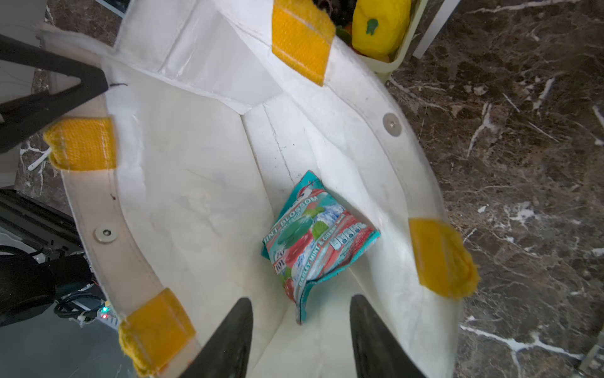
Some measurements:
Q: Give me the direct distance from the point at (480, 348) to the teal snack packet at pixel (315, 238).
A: Roughly 28.1 centimetres.
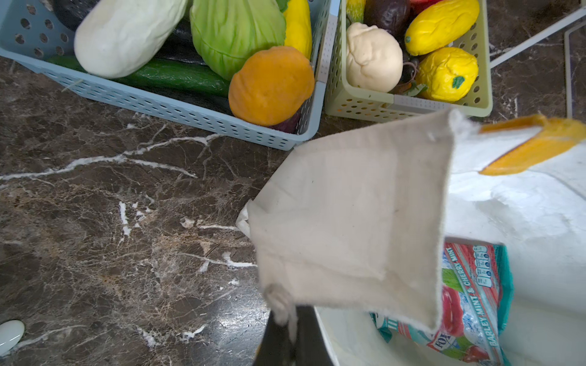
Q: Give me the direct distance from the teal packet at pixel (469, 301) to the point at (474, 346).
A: Roughly 3.9 centimetres.
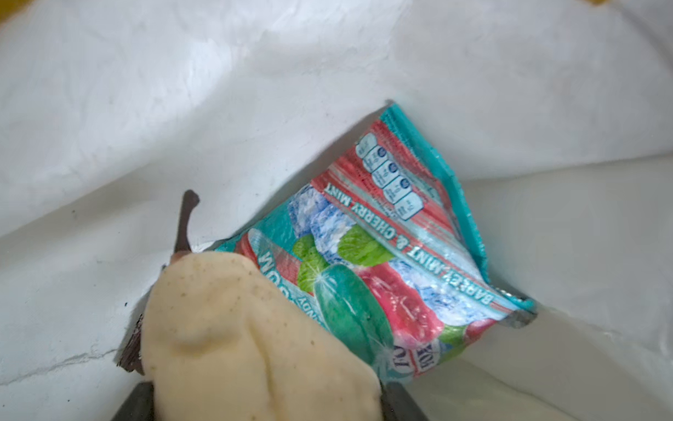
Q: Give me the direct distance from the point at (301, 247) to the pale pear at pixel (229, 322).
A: Roughly 10.7 centimetres.
